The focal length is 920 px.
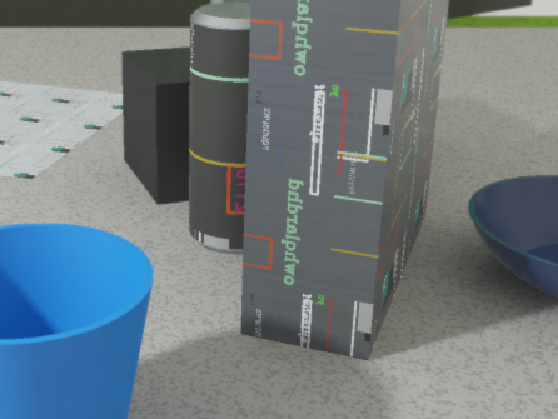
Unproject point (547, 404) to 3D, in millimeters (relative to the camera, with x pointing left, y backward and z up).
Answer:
(-113, -405, -82)

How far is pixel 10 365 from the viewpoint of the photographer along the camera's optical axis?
0.930ft

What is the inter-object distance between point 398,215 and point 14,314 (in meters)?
0.19

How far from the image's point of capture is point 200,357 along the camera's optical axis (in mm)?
423

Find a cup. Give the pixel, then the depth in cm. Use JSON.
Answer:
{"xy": [28, 393], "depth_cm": 29.1}

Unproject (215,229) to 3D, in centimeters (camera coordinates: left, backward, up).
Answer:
(3.5, -51.3, -1.1)

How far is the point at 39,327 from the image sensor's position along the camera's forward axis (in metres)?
0.37

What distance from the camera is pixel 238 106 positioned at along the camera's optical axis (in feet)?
1.58

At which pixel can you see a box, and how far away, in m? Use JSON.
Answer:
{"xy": [343, 75], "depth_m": 0.380}

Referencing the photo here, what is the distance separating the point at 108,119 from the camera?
73.5 cm

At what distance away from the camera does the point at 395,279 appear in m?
0.48

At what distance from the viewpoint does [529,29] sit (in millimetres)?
1106

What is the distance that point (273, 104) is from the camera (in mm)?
393
